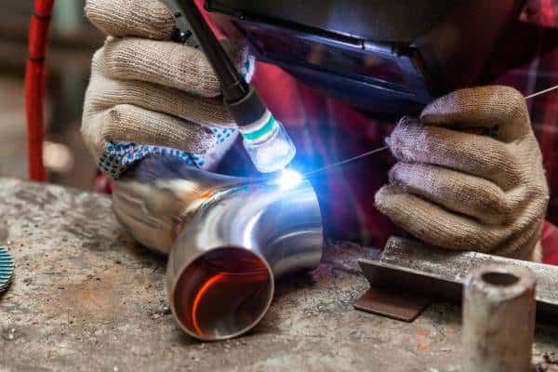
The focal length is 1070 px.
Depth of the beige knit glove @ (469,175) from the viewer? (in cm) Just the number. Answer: 63.4
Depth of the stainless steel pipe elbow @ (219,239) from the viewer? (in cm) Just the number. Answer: 58.2
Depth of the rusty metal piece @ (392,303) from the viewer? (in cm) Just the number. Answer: 62.3
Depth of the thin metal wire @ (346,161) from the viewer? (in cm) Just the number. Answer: 67.4
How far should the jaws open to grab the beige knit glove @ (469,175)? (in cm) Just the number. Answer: 10.1
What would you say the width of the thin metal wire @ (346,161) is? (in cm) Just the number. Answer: 0.2
